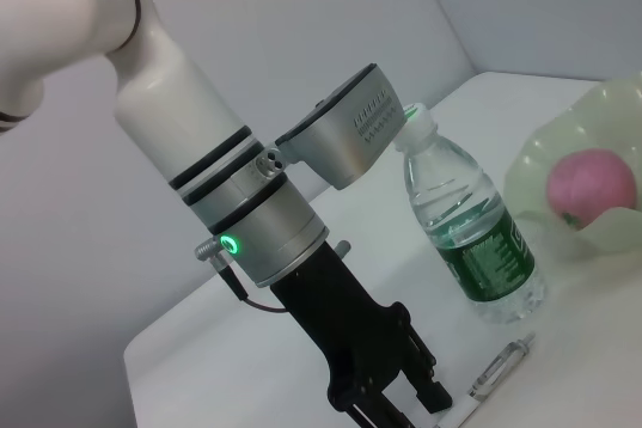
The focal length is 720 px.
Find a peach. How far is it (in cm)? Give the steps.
Pixel: (592, 188)
Edges: (547, 201), (630, 170)
Size in the image = sqrt((630 - 547)^2 + (201 - 170)^2) = 89 px
Real size: about 6.6 cm
Depth = focal length * real size / size in the image = 720 * 6.6 / 89 = 53.4 cm
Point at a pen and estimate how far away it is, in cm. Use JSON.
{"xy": [501, 367], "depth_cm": 51.1}
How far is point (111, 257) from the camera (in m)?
0.888
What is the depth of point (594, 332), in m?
0.495
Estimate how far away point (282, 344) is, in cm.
70.1
